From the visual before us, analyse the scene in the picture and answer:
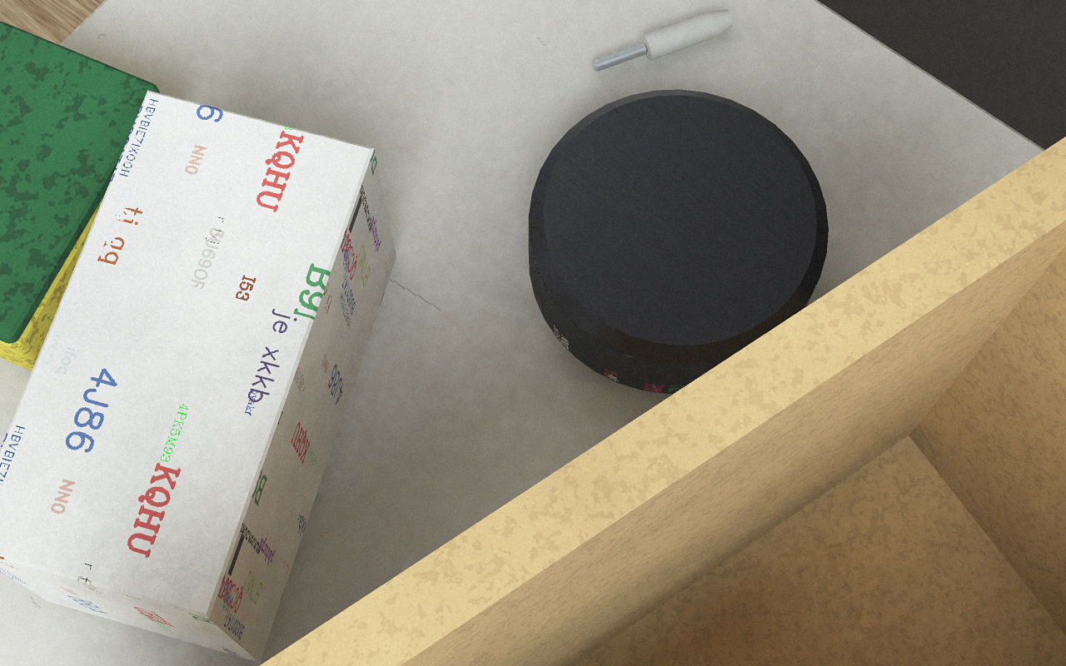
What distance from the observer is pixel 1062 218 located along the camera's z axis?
0.290m

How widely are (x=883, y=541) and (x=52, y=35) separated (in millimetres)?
1186

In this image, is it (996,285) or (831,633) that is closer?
(996,285)

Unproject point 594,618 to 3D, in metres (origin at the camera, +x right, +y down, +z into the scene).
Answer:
(0.014, 0.067, 0.367)

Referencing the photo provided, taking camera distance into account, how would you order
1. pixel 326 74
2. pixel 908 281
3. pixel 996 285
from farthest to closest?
pixel 326 74
pixel 996 285
pixel 908 281

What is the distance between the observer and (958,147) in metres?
0.484

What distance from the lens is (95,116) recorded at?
1.477ft

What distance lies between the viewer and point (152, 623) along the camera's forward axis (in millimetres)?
409

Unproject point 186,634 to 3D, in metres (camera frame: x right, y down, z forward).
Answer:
(-0.092, 0.080, 0.412)

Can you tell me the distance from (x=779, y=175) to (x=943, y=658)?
142 mm

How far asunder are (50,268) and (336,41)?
0.398 feet

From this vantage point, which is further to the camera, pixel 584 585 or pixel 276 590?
pixel 276 590

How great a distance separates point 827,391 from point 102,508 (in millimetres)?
178

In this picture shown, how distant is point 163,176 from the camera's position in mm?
398

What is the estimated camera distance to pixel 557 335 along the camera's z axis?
0.455 meters

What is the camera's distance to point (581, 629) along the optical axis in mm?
370

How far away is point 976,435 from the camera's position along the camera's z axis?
0.408m
